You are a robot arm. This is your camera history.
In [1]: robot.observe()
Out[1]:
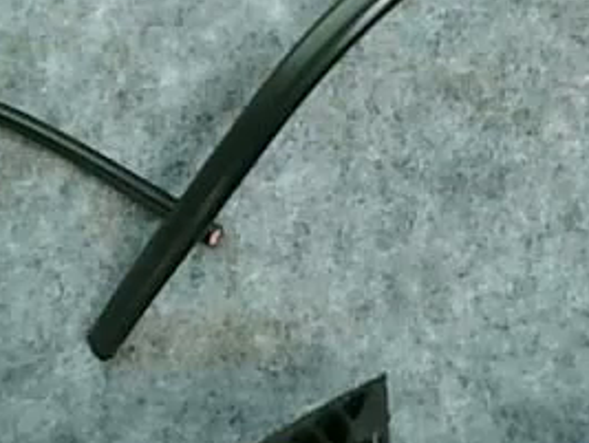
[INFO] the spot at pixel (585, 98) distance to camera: 0.128 m
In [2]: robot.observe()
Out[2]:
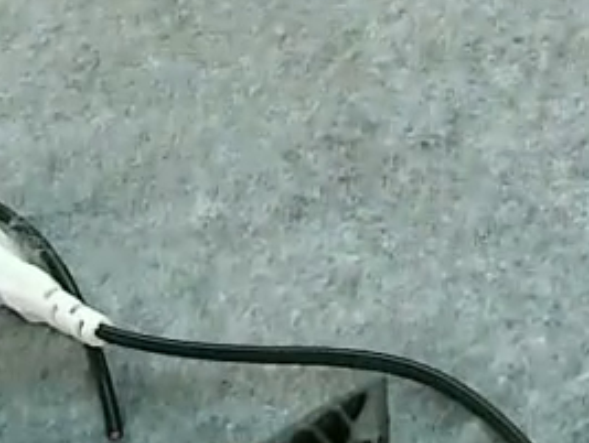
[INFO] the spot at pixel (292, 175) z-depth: 0.246 m
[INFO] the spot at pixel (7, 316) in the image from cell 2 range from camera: 0.251 m
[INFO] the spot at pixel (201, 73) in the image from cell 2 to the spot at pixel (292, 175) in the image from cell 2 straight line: 0.044 m
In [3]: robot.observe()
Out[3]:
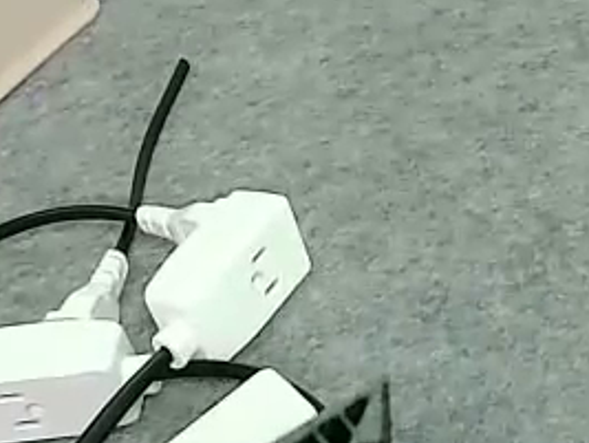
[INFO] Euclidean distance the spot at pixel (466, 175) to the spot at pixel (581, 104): 0.047 m
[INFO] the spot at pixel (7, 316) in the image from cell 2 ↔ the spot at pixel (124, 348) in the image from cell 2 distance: 0.033 m
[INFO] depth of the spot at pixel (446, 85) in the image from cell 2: 0.244 m
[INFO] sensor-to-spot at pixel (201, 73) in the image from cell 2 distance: 0.271 m
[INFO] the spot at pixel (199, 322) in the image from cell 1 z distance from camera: 0.141 m
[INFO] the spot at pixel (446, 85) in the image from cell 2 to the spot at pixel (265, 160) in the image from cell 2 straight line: 0.048 m
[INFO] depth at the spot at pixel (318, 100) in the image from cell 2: 0.254 m
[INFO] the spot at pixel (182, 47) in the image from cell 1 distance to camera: 0.145 m
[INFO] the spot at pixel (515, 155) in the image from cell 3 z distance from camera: 0.312 m
